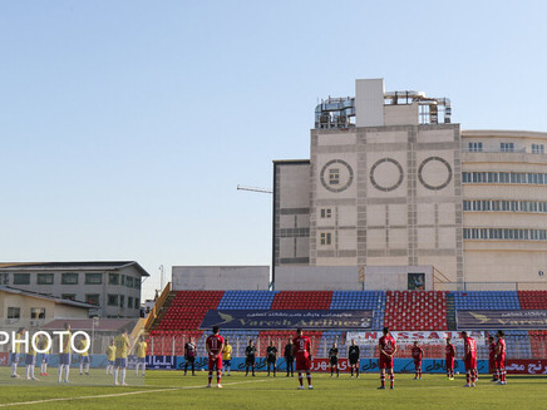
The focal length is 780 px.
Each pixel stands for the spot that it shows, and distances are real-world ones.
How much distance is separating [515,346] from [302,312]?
18184 millimetres

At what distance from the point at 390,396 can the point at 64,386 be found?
10.9 metres

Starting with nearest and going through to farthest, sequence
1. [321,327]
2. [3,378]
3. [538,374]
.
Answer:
1. [3,378]
2. [538,374]
3. [321,327]

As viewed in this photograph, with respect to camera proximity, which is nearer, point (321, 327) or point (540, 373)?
point (540, 373)

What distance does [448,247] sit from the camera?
78.2 metres

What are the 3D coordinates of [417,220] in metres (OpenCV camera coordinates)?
(14.47, 1.52, 78.91)

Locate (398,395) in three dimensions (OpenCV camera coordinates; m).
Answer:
(3.27, 4.99, 20.54)

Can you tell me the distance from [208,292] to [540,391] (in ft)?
161

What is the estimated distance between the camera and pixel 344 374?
44932 mm

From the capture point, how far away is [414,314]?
62.9 metres

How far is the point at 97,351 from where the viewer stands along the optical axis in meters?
38.1

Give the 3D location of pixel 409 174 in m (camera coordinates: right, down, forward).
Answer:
(13.86, -3.06, 79.74)

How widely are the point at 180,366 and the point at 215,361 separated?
2594cm

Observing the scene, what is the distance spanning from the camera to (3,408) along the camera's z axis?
598 inches

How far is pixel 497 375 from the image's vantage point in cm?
2912

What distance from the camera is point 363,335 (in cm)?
5777

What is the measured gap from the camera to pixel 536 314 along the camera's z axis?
202 feet

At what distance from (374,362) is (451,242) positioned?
32775 millimetres

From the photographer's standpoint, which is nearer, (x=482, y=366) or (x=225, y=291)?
(x=482, y=366)

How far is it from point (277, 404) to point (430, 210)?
6438cm

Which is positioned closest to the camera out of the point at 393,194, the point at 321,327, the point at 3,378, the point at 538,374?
the point at 3,378

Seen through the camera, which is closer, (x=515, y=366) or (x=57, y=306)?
(x=515, y=366)

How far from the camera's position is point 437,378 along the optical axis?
36296mm
